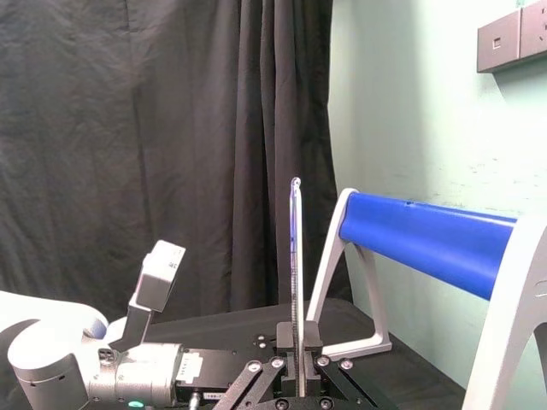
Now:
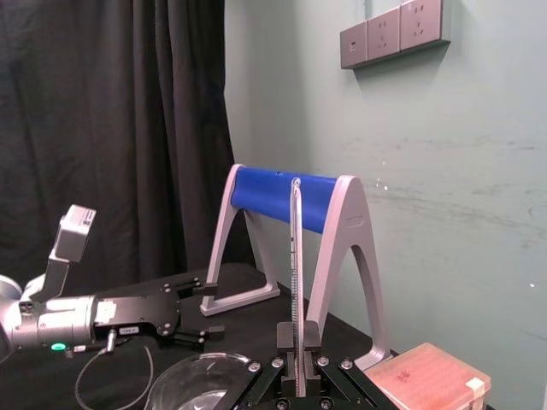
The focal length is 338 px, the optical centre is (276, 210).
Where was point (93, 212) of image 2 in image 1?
[182, 250]
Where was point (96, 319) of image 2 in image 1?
[178, 377]
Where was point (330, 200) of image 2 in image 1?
[504, 253]
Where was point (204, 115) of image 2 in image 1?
[306, 133]
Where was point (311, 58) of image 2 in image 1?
[433, 65]
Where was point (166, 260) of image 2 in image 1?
[258, 285]
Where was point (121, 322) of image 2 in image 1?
[206, 385]
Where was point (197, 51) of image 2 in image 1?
[302, 66]
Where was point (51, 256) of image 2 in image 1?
[132, 303]
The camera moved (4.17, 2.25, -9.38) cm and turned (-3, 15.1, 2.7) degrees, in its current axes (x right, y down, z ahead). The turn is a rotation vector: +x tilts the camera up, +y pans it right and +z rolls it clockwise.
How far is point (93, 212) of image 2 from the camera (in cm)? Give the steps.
Match in image 1: (182, 250)
Lens distortion: small
Without the rotation = (182, 250) rotated by (3, -15.1, -2.7) degrees = (79, 243)
Disparity in y = 243 - 212 = 31 px
Pixels from centre = 243 - 210 = 33 px
Depth = (focal length · move down - pixels from centre · move ahead) / disparity = (338 · 2.25 - 33 · (-9.38)) / 31 = (760.5 - (-309.54)) / 31 = 1070.04 / 31 = 34.5 cm
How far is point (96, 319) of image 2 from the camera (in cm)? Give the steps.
Match in image 1: (178, 377)
Lens distortion: small
Without the rotation = (178, 377) rotated by (3, -15.1, -2.7) degrees = (84, 380)
Disparity in y = 380 - 319 = 61 px
Pixels from centre = 380 - 210 = 170 px
Depth = (focal length · move down - pixels from centre · move ahead) / disparity = (338 · 2.25 - 170 · (-9.38)) / 61 = (760.5 - (-1594.6)) / 61 = 2355.1 / 61 = 38.6 cm
